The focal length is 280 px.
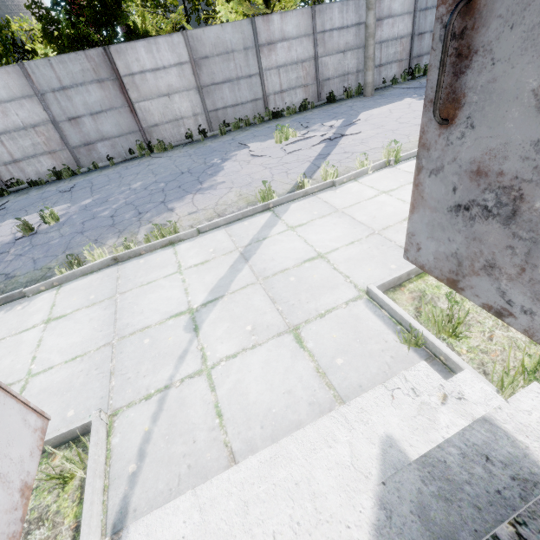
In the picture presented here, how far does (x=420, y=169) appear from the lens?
4.91ft

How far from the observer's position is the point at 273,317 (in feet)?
10.9

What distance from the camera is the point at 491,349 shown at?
2.52 metres

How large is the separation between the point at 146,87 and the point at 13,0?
71837 mm

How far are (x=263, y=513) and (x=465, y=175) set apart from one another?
1.96 m

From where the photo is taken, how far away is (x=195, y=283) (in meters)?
4.14

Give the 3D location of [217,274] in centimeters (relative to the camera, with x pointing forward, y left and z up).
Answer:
(421, 79, -6)

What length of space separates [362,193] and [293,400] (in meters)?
4.28

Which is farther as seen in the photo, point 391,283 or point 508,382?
point 391,283

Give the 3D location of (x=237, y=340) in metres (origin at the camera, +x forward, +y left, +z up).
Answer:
(3.15, 0.37, -0.80)

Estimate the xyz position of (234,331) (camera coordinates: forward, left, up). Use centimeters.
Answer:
(326, 42, -72)

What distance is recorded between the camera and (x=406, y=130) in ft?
26.6

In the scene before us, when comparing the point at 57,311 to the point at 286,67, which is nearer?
the point at 57,311

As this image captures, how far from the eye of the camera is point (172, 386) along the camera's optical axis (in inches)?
112

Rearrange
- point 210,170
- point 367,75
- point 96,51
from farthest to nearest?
point 367,75, point 96,51, point 210,170

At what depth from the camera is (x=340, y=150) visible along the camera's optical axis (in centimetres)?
777

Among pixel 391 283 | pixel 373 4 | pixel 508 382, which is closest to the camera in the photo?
pixel 508 382

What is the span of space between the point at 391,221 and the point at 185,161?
26.3ft

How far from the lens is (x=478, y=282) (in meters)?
1.43

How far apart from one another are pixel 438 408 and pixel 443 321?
1.43m

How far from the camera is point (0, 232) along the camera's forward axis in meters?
7.53

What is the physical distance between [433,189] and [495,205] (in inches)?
12.6

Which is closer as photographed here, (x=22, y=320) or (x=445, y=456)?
(x=445, y=456)
